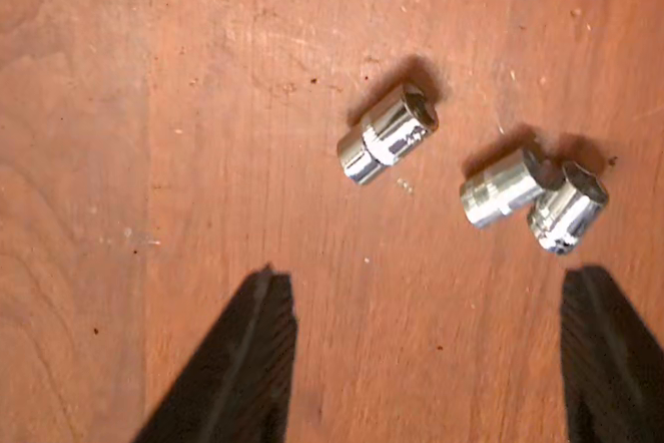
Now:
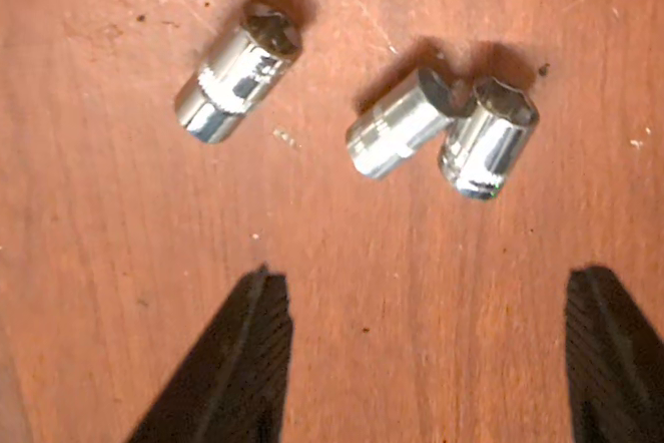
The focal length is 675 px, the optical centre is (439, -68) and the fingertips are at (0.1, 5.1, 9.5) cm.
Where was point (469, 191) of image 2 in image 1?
[551, 247]
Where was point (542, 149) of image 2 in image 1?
[605, 221]
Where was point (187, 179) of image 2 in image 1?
[322, 209]
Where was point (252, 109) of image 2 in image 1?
[396, 163]
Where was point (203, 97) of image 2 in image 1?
[365, 149]
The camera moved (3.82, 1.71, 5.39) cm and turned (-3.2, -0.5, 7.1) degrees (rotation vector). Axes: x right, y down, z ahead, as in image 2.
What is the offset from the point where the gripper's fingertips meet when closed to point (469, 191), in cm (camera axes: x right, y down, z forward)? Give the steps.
Match in image 1: (551, 247)
Lens distortion: small
Corrected for the turn = (551, 247) rotated by (3.2, 0.5, -7.1) degrees = (589, 187)
Shift in x = 589 − 469 = 120 px
Pixels from centre = 589 − 439 = 150 px
Depth = (focal length × move right − pixels from centre × move ahead) / shift = (675 × 3.82 − 150 × 5.39) / 120 = (2578.5 − 808.5) / 120 = 1770 / 120 = 14.8 cm
Right of the camera ≈ 0.6 cm
Down from the camera ≈ 5.3 cm
From the fingertips = (right, down, depth) − fingertips = (0.6, 5.3, 14.8) − (0.1, 5.1, 9.5) = (0.5, 0.2, 5.3) cm
Would closing now pinch that exact spot? no
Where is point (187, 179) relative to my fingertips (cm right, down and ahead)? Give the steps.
Match in image 1: (322, 209)
Lens distortion: small
Corrected for the turn = (322, 209) rotated by (3.2, 0.5, -7.1) degrees = (362, 177)
Shift in x = 362 − 187 = 175 px
Pixels from centre = 362 − 439 = -77 px
Depth = (focal length × move right − pixels from centre × move ahead) / shift = (675 × 3.82 − (-77) × 5.39) / 175 = (2578.5 − (-415.03)) / 175 = 2993.53 / 175 = 17.1 cm
Right of the camera ≈ -6.4 cm
Down from the camera ≈ 5.9 cm
From the fingertips = (right, down, depth) − fingertips = (-6.4, 5.9, 17.1) − (0.1, 5.1, 9.5) = (-6.5, 0.8, 7.6) cm
Would closing now pinch that exact spot? no
